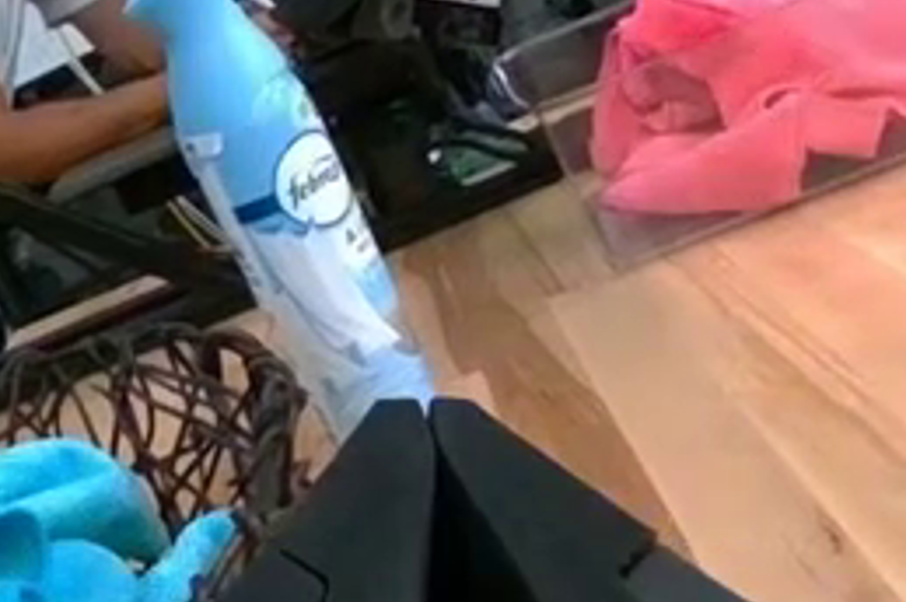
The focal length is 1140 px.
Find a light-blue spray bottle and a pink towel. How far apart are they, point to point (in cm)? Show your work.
Light-blue spray bottle: at (250, 124), depth ≈ 47.0 cm
Pink towel: at (771, 64), depth ≈ 56.6 cm
Gap across the image ≈ 25.6 cm
Depth gap = 56.6 − 47.0 = 9.6 cm
Straight-line distance = √(gap across the image² + depth gap²) = √(25.6² + 9.6²) = 27.3 cm
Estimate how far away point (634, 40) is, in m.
0.624
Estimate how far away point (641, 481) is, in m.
0.423
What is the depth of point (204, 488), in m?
0.455
